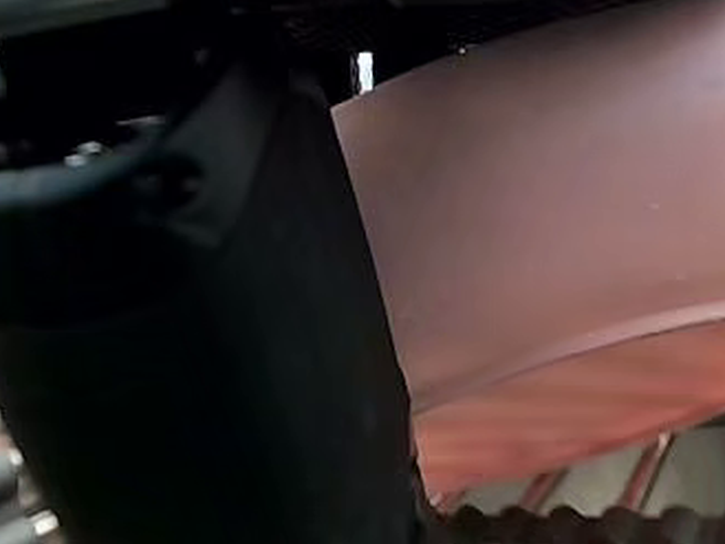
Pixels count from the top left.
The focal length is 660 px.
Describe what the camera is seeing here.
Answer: This is a blurry close-up with a large, very dark object filling most of the left side. On the right is a smooth, pinkish curved surface with a reddish-orange area beneath it. Some reddish slanted bars and a dark bumpy edge show along the bottom right.
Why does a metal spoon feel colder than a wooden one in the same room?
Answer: Metal conducts heat away from your hand faster than wood does.
What's the distance between the point near (668,186) and point (452,82)? Tell me briefly.
Answer: Looks like 0.035 m.
From the camera, how far is the point near (668,186)? Tell me briefly.
Answer: Close to 0.091 m.
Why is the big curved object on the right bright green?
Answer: It isn't green; it's a dusky pink.
Tell me the distance from the camera to point (721,274). Tell me briefly.
Answer: Point (721,274) sits about 0.096 m away.
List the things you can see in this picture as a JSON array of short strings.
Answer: ["large dark object", "smooth pinkish curved object", "reddish-orange area under the curve", "reddish slanted bars", "dark bumpy edge", "small bright white spot"]
